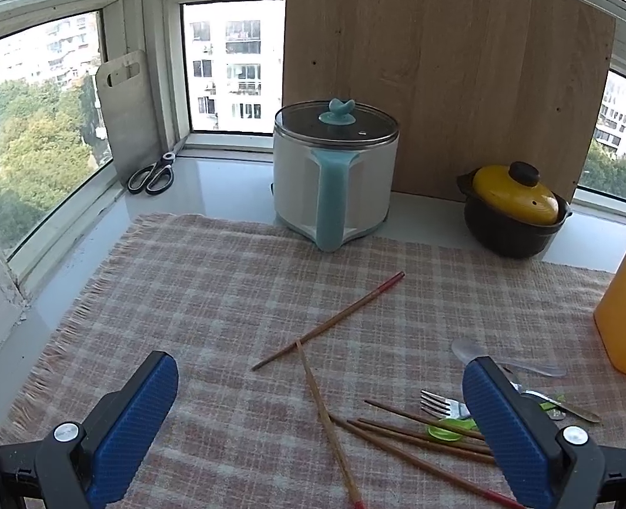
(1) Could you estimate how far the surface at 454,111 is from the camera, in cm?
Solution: I'd say 51.5 centimetres.
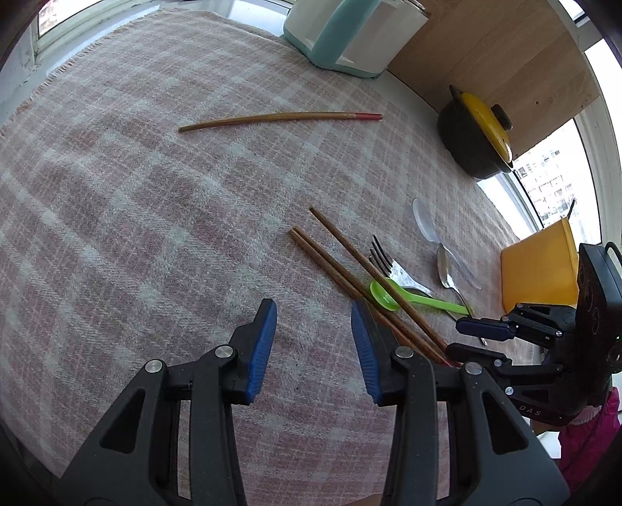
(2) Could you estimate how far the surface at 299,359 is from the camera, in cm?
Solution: I'd say 13.5 centimetres.
